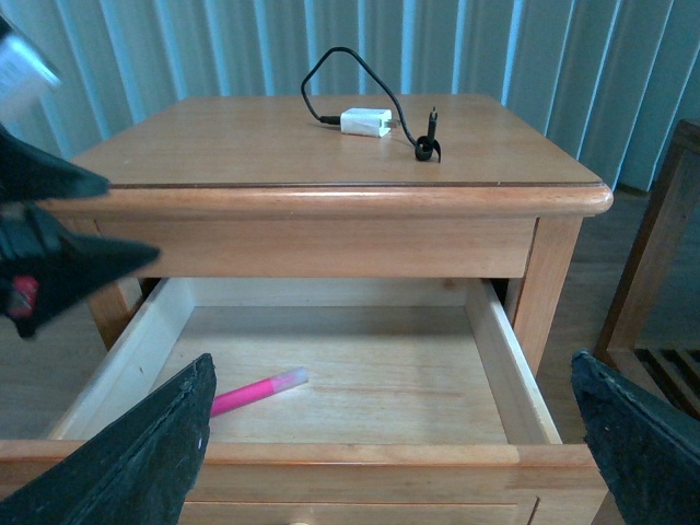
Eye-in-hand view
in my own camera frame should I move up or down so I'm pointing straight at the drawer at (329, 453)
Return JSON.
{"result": "down"}
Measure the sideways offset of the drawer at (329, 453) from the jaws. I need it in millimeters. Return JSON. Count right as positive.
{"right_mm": -20}
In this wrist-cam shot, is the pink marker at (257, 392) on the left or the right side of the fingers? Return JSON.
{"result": "left"}
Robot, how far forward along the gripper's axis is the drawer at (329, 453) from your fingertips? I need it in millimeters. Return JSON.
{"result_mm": 84}
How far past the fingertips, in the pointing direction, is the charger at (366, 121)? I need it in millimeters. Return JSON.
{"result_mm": 401}
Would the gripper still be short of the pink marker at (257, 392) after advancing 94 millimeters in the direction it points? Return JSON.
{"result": true}
